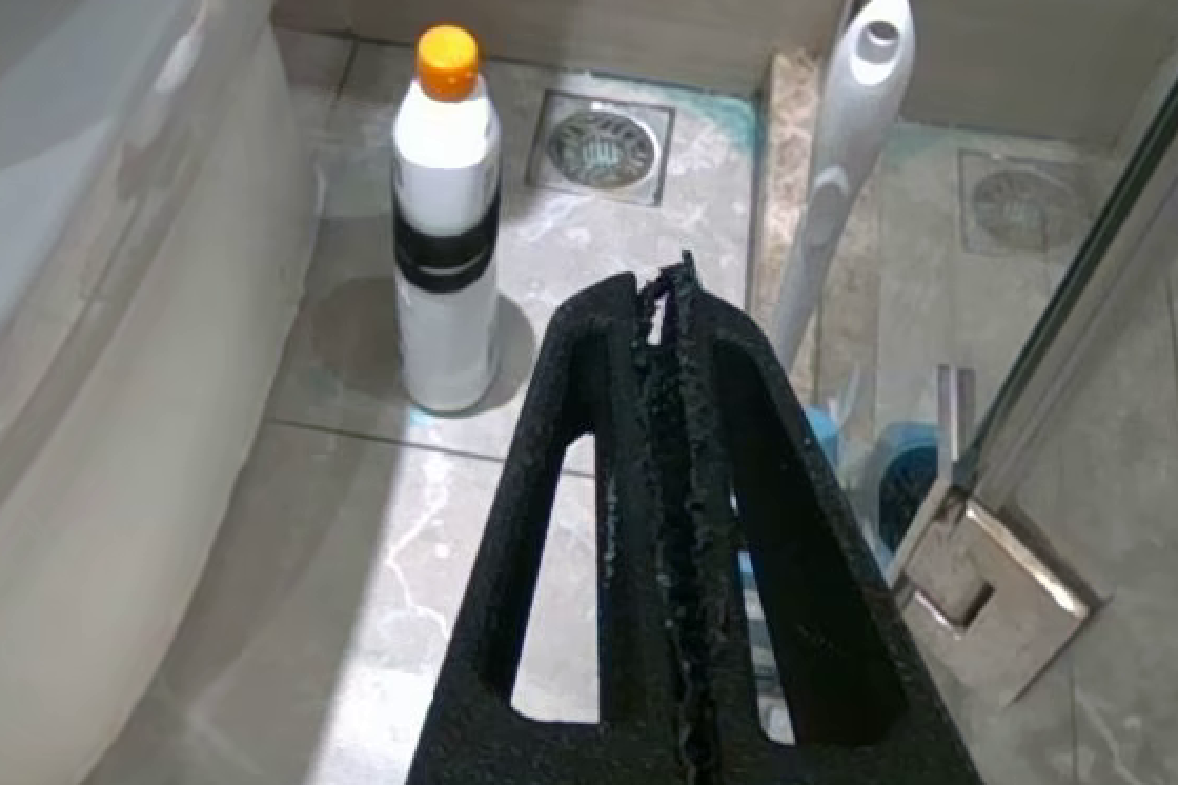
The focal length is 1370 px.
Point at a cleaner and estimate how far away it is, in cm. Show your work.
Position in the image: (447, 224)
Edges: (392, 219), (500, 218)
Span in the image = sqrt((500 - 392)^2 + (219 - 218)^2) = 108 px
Actual span ≈ 6.0 cm
Depth = focal length * actual span / span in the image = 1370 * 6.0 / 108 = 76.1 cm
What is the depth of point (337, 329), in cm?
92.0
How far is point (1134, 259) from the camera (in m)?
0.380
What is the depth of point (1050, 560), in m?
0.470
